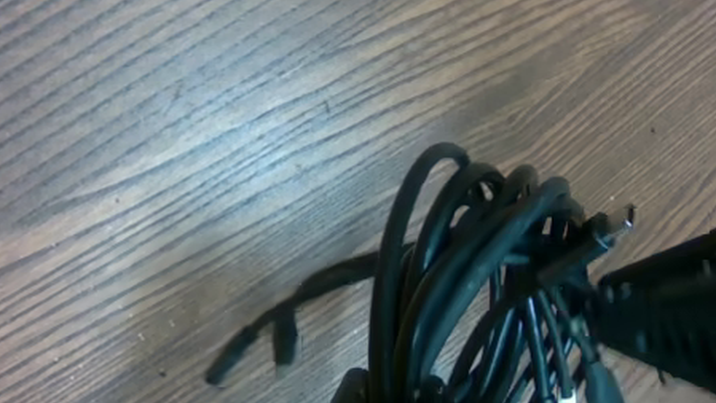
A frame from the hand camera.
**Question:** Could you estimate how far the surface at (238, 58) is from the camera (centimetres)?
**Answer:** 24.1 centimetres

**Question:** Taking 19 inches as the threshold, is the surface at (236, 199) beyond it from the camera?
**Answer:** no

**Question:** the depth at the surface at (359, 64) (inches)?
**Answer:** 9.9 inches

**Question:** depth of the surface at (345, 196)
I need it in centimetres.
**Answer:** 24.6 centimetres

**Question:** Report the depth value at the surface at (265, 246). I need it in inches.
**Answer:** 9.3 inches

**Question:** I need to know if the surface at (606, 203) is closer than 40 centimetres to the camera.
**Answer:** yes

